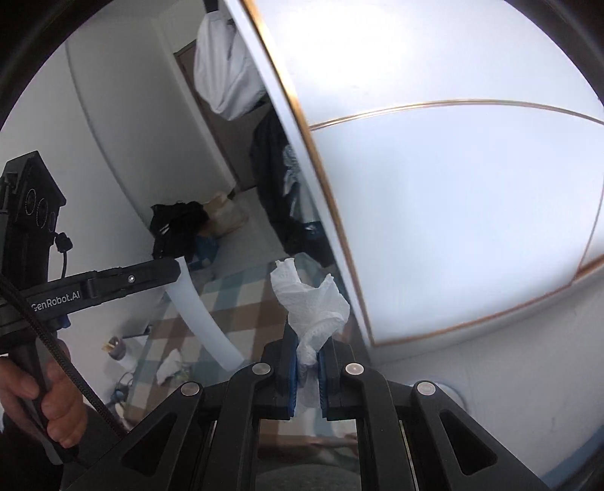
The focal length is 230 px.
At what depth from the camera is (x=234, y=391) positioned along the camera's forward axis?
0.064m

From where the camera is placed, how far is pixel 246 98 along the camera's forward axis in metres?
0.373

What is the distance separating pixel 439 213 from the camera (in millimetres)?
326

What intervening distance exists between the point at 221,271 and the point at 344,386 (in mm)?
1495

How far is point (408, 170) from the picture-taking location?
11.34 inches

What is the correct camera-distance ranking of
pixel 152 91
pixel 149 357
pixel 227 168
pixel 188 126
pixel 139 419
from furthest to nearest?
pixel 227 168 → pixel 188 126 → pixel 152 91 → pixel 149 357 → pixel 139 419

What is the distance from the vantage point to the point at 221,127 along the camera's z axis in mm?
2153

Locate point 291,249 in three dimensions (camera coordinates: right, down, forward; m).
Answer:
(-0.039, -0.030, 0.566)

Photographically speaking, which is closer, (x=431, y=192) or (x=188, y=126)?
(x=431, y=192)

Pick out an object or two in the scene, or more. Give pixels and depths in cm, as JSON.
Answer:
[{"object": "tube", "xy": [200, 314], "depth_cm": 16.4}, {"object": "crumpled white paper towel", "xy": [312, 302], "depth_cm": 10.3}]

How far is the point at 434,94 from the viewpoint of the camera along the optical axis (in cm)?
21.0

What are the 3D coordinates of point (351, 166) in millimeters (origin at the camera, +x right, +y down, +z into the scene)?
(60, -130, 295)

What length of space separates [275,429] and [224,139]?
2729 mm

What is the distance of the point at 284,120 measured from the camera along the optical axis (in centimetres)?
25.3

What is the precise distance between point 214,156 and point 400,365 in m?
2.655

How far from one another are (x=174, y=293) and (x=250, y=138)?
2579mm

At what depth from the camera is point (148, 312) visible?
1193mm

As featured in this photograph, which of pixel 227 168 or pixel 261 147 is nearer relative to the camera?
pixel 261 147
